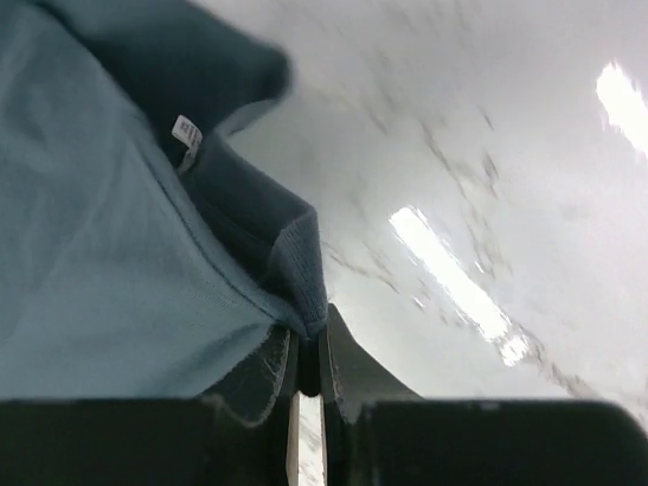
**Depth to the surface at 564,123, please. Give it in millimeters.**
196 mm

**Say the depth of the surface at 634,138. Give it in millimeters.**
187 mm

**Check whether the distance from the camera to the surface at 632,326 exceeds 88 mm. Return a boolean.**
true

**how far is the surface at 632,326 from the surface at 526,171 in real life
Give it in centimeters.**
8.7 cm

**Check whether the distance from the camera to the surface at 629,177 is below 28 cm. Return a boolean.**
true

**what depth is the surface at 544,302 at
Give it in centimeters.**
22.7 cm

